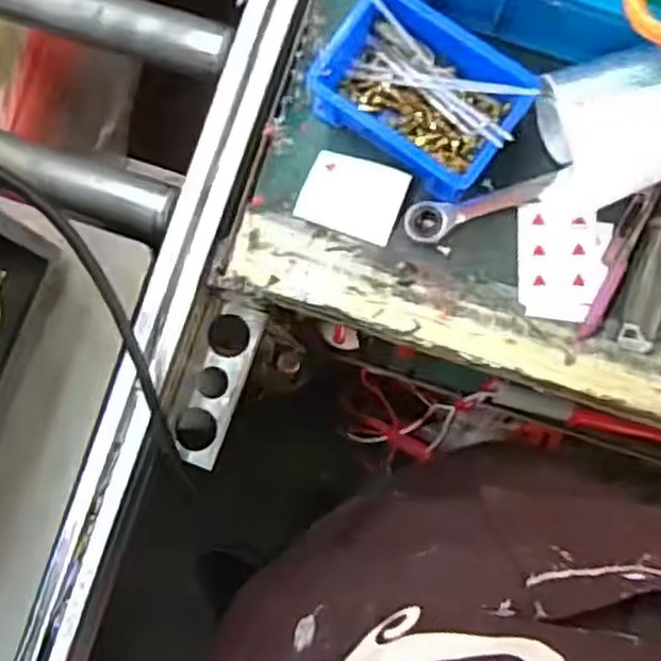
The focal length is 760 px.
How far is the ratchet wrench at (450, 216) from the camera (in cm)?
59.8
